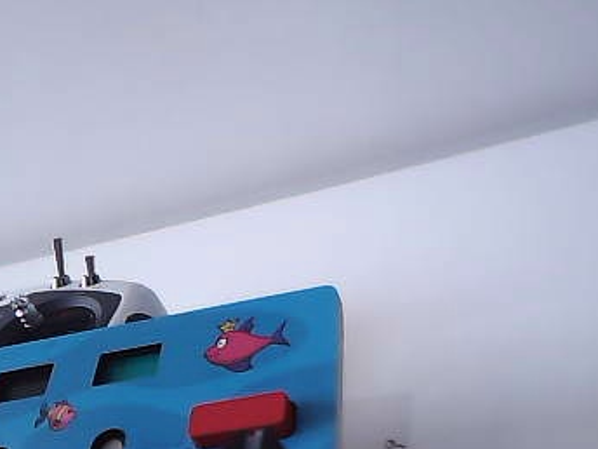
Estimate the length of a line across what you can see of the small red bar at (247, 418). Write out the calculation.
Actual size: about 3.4 cm
Endpoints: (189, 427), (294, 411)
Apparent size = sqrt((294 - 189)^2 + (427 - 411)^2) = 106 px
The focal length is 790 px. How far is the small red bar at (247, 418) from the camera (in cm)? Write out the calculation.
Distance from the camera = focal length * actual size / apparent size = 790 * 3.4 / 106 = 25.3 cm
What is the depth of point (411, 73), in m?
0.541
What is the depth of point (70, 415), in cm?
27.9
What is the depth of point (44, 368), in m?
0.301
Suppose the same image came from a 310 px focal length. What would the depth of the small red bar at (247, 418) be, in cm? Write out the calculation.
Distance from the camera = focal length * actual size / apparent size = 310 * 3.4 / 106 = 9.9 cm
